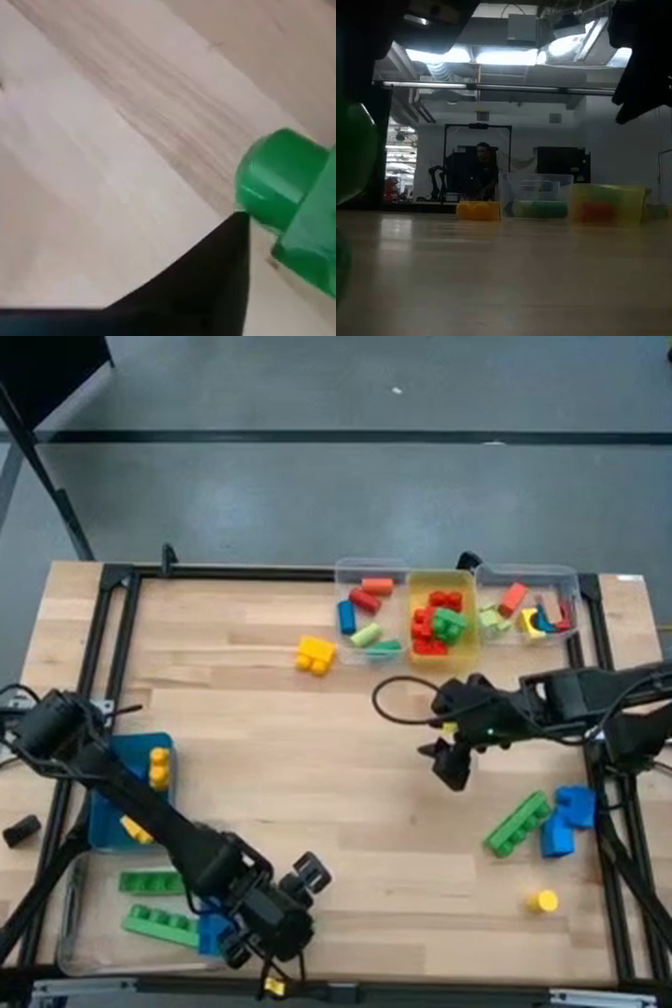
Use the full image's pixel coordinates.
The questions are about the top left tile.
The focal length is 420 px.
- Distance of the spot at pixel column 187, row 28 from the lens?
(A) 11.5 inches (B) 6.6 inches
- (B) 6.6 inches
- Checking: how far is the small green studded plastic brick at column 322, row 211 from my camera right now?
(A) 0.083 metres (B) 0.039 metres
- (A) 0.083 metres
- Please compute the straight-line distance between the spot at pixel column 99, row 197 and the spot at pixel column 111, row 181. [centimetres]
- 0.8 centimetres
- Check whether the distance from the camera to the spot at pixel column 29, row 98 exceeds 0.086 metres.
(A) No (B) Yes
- (B) Yes
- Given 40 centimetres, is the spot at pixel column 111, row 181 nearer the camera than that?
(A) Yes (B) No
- (A) Yes
